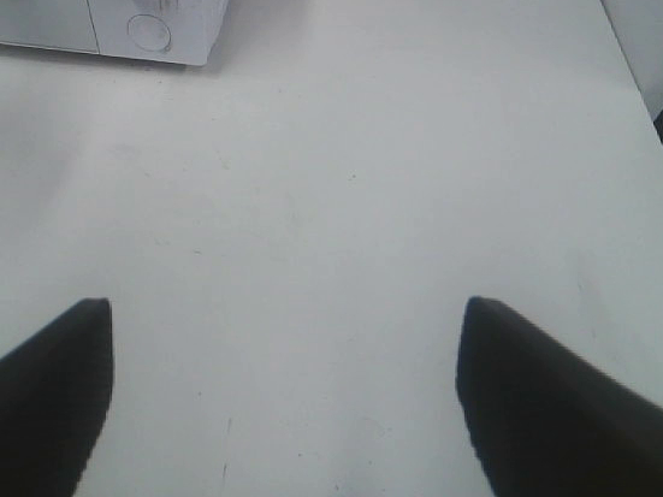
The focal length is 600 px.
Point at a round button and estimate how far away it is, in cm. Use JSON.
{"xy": [148, 30], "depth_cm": 49.3}
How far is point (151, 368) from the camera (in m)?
0.363
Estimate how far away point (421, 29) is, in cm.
59.7
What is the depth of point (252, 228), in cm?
43.1
